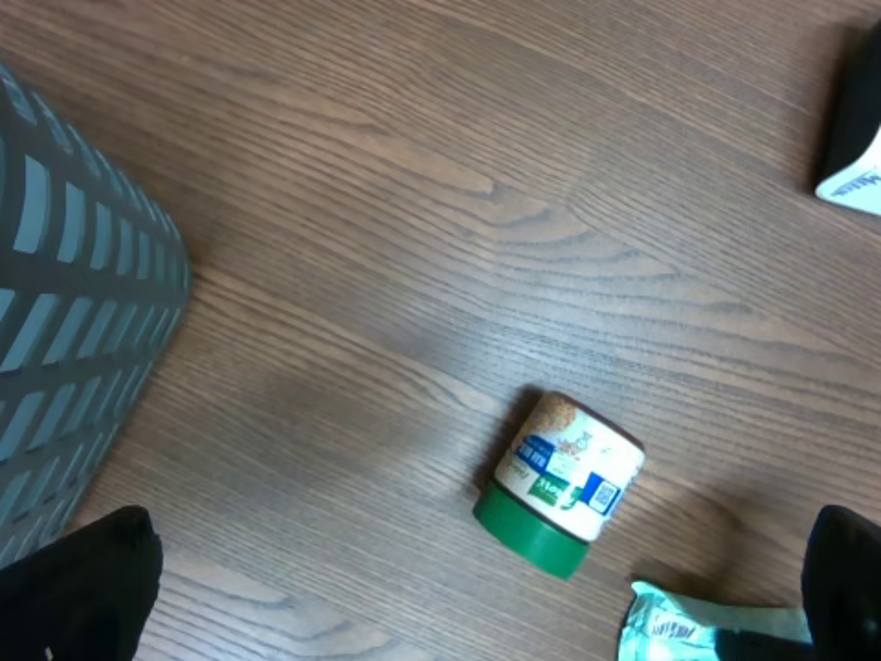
[request] How much up or down, in gripper terms, separates the jaws' aim from the grey basket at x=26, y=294?
[reply] Shift 0.011 meters up to line up.
[request] Estimate the left/right move needed to align the gripper with the grey basket.
[reply] It's 0.114 meters left.
[request] Estimate the distance from the camera to the grey basket.
[reply] About 0.159 meters from the camera.
